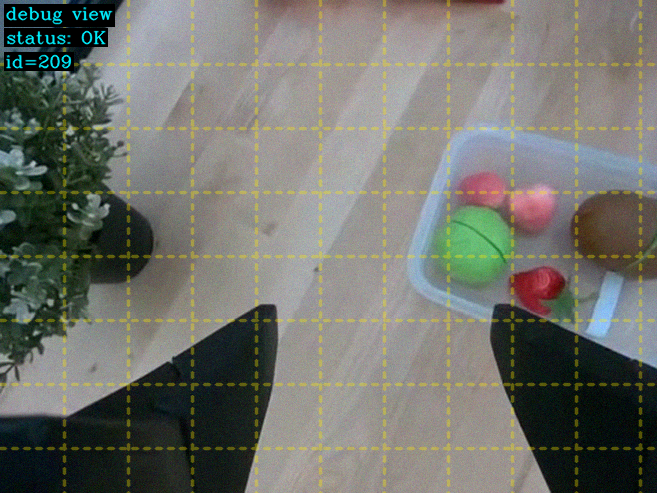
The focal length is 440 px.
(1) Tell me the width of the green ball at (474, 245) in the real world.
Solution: about 5.2 cm
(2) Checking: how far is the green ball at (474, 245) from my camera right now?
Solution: about 28.4 cm
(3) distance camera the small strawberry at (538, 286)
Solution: about 28.4 cm
